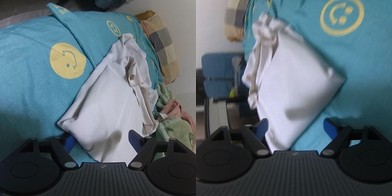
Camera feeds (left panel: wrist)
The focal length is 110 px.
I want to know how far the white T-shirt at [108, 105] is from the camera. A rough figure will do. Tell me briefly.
Roughly 169 mm from the viewpoint.

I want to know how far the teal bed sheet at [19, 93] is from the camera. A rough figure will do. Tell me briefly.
Roughly 108 mm from the viewpoint.

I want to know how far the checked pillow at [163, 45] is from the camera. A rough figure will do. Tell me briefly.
Roughly 808 mm from the viewpoint.

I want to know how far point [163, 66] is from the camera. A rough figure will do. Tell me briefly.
Roughly 907 mm from the viewpoint.

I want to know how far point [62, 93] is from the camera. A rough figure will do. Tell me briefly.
Roughly 153 mm from the viewpoint.

